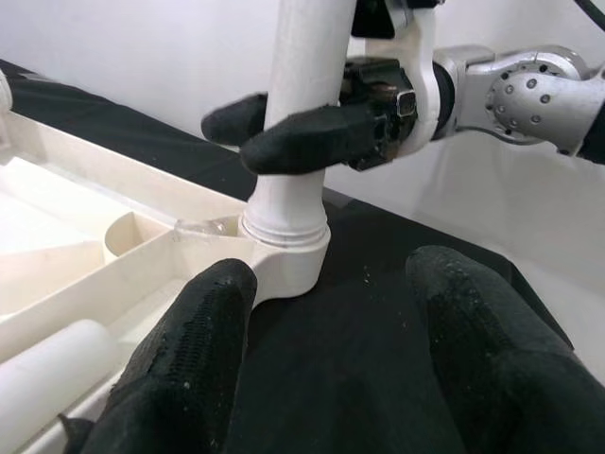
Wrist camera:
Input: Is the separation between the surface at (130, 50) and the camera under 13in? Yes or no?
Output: No.
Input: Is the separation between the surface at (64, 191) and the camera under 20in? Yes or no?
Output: Yes.
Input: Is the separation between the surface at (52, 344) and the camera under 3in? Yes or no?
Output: No.
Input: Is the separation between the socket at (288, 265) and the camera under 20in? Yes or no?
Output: Yes.
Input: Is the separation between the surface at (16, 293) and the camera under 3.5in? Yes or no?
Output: No.
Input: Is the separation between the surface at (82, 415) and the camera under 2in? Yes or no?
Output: No.
